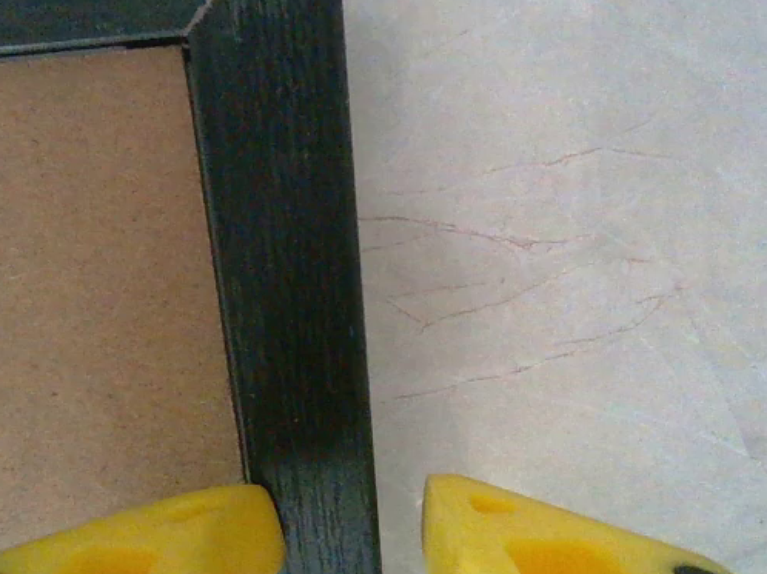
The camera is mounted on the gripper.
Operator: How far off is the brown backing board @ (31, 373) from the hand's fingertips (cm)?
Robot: About 5.2 centimeters from the brown backing board @ (31, 373).
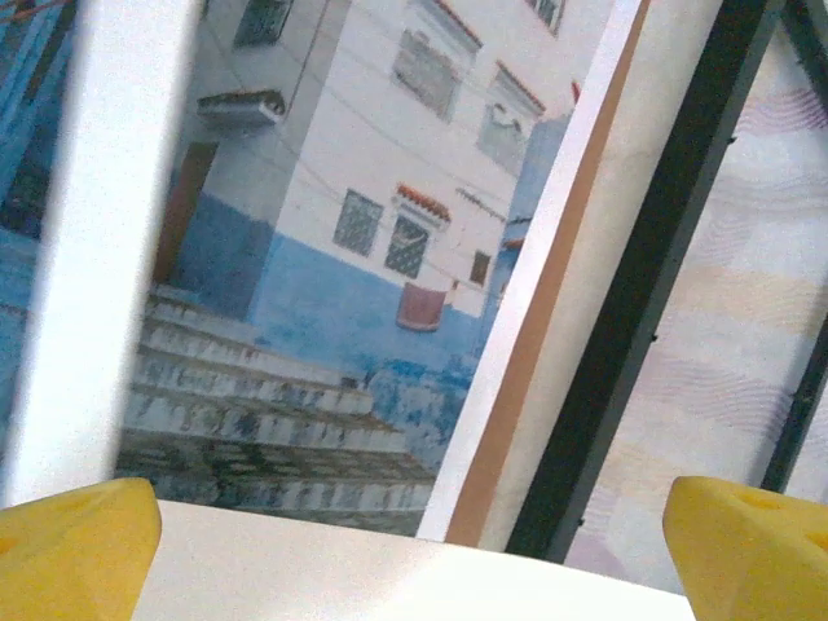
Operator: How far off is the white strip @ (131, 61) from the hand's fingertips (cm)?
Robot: About 13.7 centimeters from the white strip @ (131, 61).
